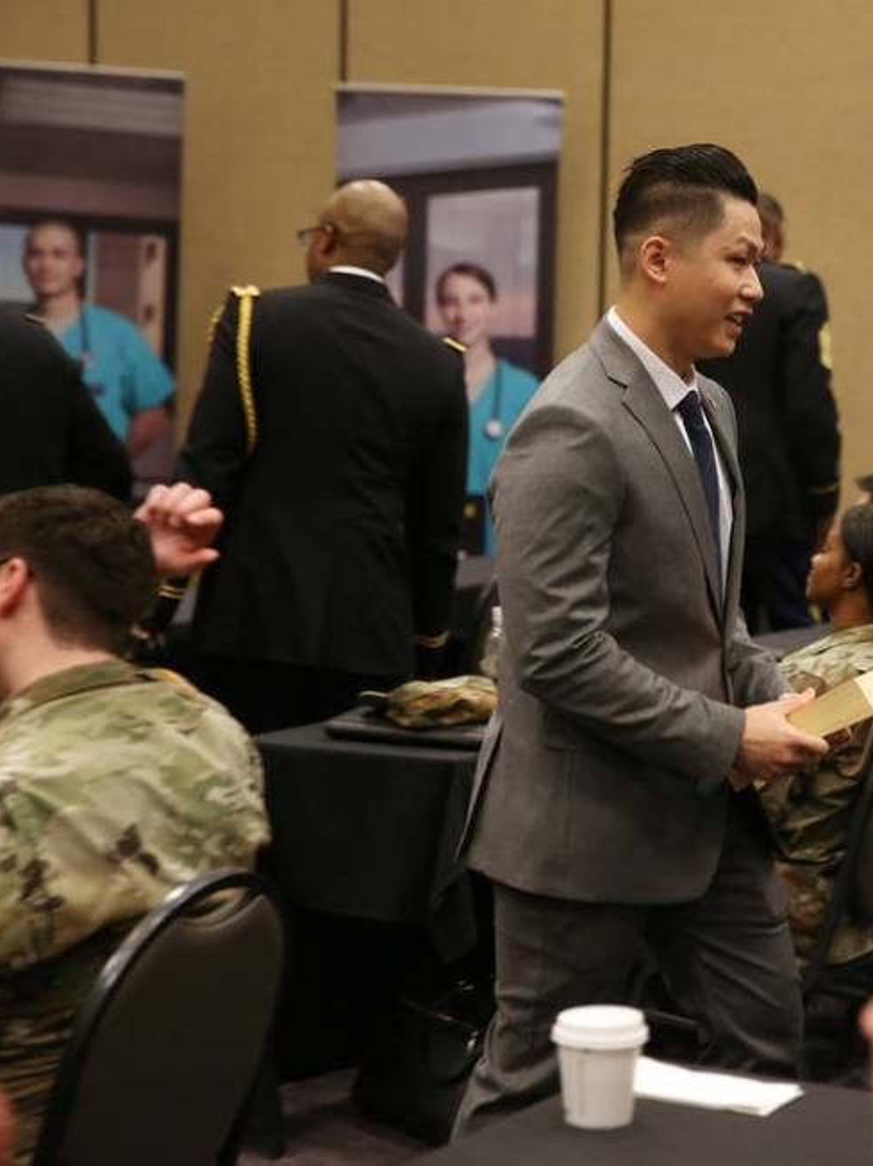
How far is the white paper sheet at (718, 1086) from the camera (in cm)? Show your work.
Endpoints: (634, 1069), (802, 1094)
Real size ≈ 16.3 cm
Apparent size = sqrt((802 - 634)^2 + (1094 - 1069)^2) = 170 px
Focal length ≈ 2150 px
Depth = focal length * real size / apparent size = 2150 * 16.3 / 170 = 206.1 cm
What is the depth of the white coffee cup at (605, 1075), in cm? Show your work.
Endpoints: (601, 1004), (601, 1131)
Real size ≈ 11.3 cm
Apparent size = 1131 - 1004 = 127 px
Depth = focal length * real size / apparent size = 2150 * 11.3 / 127 = 191.3 cm
